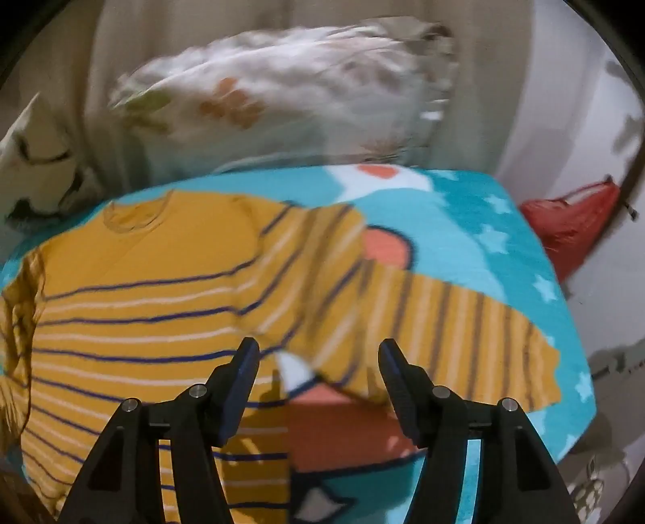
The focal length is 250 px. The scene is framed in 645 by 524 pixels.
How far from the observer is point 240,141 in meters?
0.283

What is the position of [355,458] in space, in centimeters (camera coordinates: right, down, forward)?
(2.9, 14.3, 15.6)

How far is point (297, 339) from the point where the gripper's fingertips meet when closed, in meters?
0.074

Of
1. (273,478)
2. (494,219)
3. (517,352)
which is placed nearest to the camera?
(273,478)

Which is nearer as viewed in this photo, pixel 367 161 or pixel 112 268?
pixel 112 268

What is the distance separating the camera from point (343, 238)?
0.684 feet

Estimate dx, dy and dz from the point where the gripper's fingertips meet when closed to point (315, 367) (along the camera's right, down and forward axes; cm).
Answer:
(-0.3, 2.3, 2.7)

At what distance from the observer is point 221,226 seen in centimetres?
25.9

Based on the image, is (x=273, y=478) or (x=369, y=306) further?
(x=369, y=306)

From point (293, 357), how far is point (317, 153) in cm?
27.0

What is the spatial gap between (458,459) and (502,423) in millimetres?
23

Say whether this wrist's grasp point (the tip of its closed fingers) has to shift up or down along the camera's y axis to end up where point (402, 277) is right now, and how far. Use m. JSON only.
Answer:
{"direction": "up", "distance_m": 0.036}

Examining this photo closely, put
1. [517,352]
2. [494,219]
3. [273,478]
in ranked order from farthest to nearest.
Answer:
[494,219] > [517,352] > [273,478]

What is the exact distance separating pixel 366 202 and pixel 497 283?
194 millimetres

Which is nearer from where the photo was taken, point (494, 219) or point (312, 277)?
point (312, 277)

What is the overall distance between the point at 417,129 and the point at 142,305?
0.428 meters

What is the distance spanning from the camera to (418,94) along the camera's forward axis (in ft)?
0.815

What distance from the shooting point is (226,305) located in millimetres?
210

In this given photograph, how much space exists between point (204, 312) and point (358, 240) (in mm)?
154

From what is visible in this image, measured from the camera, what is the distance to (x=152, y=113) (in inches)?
8.37

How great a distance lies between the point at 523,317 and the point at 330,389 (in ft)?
0.800

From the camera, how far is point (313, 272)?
207mm

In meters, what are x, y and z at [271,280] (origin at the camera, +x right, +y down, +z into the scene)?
(-0.043, 0.003, 0.226)

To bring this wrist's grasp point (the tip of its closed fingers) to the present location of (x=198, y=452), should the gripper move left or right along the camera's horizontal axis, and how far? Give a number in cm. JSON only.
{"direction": "left", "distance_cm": 3.3}

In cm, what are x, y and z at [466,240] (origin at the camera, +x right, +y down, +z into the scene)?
(19.0, -4.7, 27.6)

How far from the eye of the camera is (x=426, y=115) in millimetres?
280

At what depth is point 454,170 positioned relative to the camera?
371 mm
